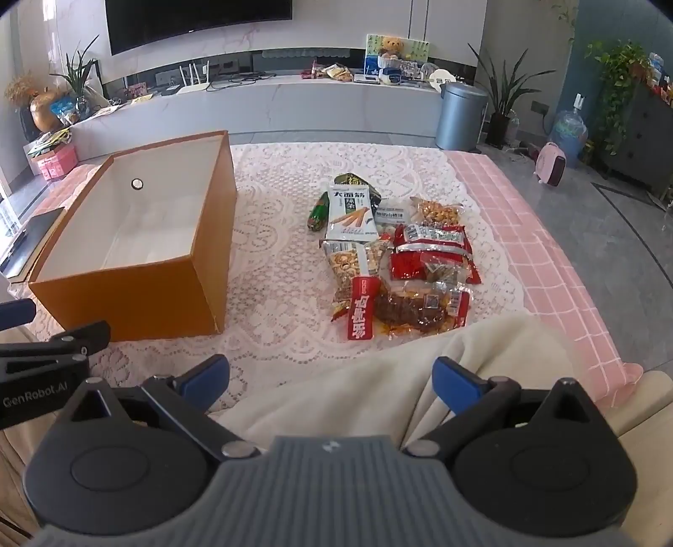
(1) How far is pixel x=253, y=191 from me, looking through this camera? (Unit: cm)
Solution: around 52.4 cm
(2) Say the depth of pixel x=272, y=311. (Unit: cm)
Solution: around 35.6 cm
(3) Distance from pixel x=317, y=29 to pixel x=248, y=333? (Unit: cm)
Solution: around 193.1 cm
(4) Is pixel x=248, y=333 at a shallower depth than pixel x=317, y=29? Return a boolean.
Solution: true
